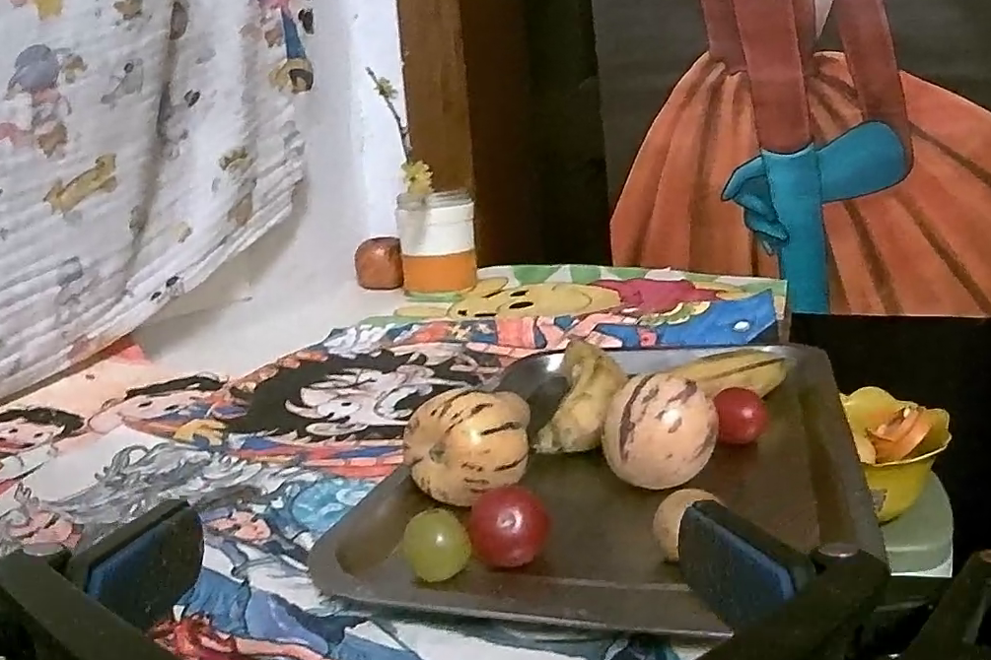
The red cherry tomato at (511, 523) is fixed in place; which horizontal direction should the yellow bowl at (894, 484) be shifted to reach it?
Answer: left
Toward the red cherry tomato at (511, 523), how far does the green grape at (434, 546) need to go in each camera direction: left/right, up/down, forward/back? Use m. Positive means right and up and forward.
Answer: [+0.027, +0.008, -0.001]
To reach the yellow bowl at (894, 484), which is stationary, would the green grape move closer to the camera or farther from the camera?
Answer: farther
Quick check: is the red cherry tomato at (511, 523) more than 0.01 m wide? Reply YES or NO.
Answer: YES
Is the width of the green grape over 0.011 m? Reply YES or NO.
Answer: YES
